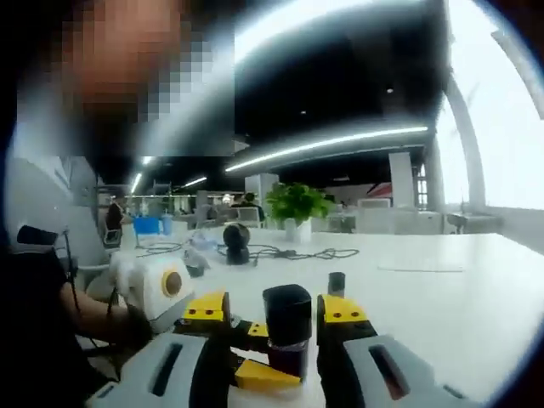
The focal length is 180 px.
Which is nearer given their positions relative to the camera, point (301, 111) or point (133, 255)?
point (133, 255)

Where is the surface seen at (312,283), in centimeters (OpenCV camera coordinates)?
(7.9, 17.9, 41.0)

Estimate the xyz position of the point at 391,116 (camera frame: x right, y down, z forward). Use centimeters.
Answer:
(213.6, -181.1, 262.7)

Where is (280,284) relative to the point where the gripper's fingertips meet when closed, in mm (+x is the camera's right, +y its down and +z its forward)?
(-11, 126, 287)

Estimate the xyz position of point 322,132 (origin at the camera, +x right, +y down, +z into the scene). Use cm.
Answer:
(91.0, -167.6, 353.8)

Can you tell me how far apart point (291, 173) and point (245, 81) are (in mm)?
3463

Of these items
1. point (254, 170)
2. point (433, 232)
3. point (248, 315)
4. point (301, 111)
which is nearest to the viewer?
point (248, 315)

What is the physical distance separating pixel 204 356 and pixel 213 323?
21 millimetres

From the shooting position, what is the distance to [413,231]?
40.41 inches

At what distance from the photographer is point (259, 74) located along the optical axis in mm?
1911

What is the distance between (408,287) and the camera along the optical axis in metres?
0.301

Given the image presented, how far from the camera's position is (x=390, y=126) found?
116.46 inches

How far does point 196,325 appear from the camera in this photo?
6.5 centimetres

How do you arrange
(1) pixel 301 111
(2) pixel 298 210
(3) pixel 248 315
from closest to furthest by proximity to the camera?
(3) pixel 248 315
(2) pixel 298 210
(1) pixel 301 111

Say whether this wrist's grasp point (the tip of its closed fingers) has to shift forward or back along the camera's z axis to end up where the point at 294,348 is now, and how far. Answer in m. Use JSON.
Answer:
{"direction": "back", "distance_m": 0.034}

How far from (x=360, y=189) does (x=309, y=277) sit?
4727mm

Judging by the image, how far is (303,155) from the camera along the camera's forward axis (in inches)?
181.34

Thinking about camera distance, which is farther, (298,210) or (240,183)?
(240,183)

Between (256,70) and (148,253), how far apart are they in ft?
7.822

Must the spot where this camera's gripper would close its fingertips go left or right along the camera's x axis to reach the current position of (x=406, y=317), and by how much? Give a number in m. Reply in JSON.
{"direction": "right", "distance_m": 0.197}

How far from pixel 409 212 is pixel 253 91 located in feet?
8.403

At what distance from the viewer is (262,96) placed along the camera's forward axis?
7.958 feet

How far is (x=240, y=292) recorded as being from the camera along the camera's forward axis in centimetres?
36.6

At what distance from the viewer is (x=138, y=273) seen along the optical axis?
111mm

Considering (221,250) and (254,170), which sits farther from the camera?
(254,170)

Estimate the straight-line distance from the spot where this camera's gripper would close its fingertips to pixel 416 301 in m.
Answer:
0.297

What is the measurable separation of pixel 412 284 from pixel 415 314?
136mm
